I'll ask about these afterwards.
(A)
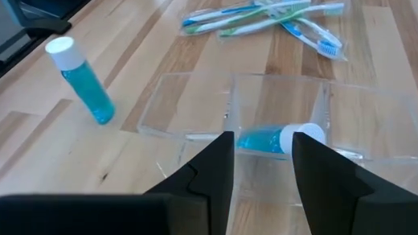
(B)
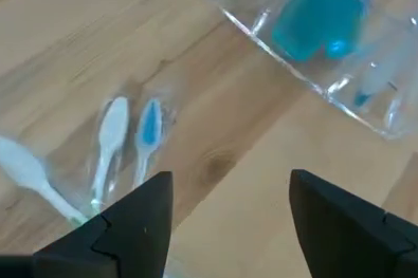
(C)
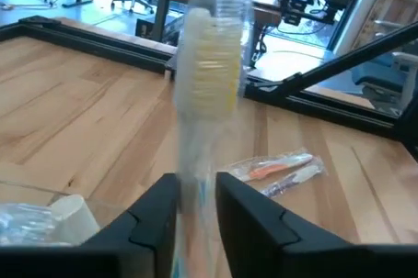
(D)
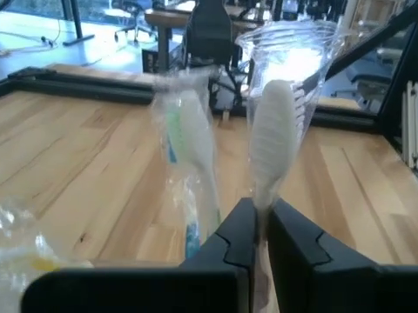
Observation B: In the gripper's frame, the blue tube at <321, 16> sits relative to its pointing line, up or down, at 1.8in up.
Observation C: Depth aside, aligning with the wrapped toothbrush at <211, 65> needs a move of 0.1in right and 1.7in up.
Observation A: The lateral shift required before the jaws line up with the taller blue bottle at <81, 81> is 6.0in left.
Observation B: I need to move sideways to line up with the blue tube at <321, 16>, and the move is 2.5in right.
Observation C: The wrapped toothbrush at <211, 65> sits 3.5in from the camera.
